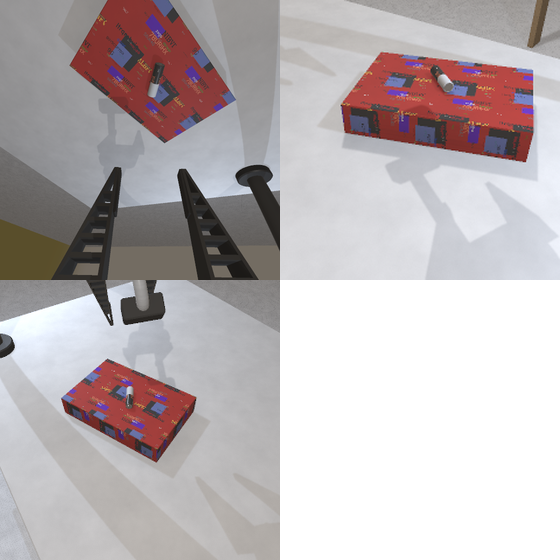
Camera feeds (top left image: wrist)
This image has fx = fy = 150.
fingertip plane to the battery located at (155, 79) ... 15.5 centimeters
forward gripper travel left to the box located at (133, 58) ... 17.2 centimeters
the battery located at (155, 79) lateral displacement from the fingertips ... 1.4 centimeters to the right
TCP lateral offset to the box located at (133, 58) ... 1.9 centimeters to the left
